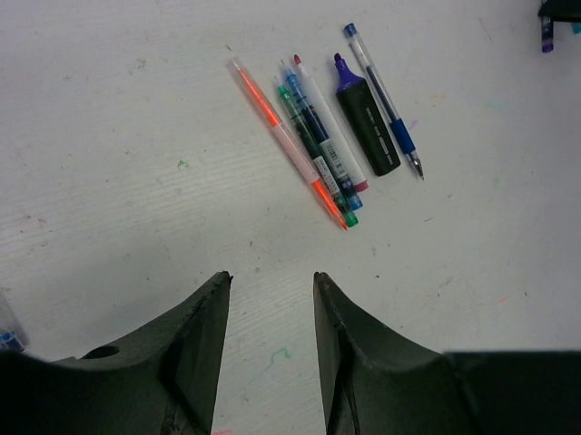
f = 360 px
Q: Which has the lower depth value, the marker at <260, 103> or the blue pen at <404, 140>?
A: The marker is in front.
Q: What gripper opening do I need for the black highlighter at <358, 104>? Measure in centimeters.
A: It measures about 2.6 centimetres.
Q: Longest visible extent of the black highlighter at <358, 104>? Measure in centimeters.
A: About 9.8 centimetres.
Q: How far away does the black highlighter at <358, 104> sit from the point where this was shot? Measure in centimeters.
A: 26.6 centimetres, roughly.
